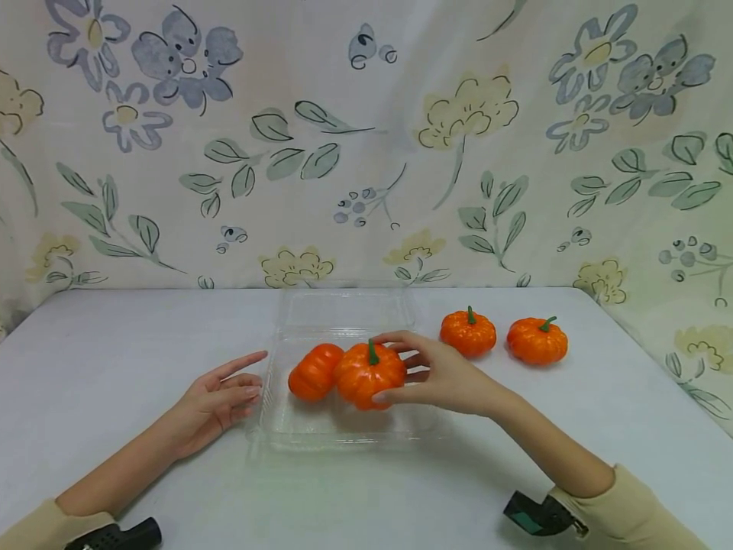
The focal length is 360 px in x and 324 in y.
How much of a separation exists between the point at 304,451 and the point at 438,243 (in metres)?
0.41

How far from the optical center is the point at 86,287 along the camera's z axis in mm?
631

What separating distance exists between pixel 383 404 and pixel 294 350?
0.21m

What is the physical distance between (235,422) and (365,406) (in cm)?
16.3

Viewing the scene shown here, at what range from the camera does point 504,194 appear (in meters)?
0.59

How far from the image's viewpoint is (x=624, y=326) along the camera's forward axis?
0.65 m

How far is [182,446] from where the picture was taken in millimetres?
379

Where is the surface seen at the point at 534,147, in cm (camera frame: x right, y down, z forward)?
(25.0, -21.0, 53.8)

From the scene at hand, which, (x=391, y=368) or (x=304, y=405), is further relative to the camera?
(x=304, y=405)

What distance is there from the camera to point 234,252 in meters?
0.61

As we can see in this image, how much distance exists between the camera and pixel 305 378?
1.406 feet

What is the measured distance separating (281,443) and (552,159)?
0.58m

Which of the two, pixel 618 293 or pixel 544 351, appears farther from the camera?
pixel 618 293

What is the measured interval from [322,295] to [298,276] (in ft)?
0.19

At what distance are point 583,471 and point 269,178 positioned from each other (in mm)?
530

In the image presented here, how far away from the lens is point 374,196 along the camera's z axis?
1.848 feet

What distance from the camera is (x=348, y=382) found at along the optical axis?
0.39 meters

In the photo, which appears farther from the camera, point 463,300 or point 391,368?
point 463,300

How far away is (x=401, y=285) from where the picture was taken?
686 millimetres

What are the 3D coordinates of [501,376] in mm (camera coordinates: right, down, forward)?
(200, 168, 535)

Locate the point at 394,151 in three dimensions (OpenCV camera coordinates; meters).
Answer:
(0.039, -0.197, 0.513)

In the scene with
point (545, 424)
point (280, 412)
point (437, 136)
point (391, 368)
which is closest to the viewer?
point (545, 424)

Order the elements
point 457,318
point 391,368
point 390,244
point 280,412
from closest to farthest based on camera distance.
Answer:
point 391,368, point 280,412, point 457,318, point 390,244
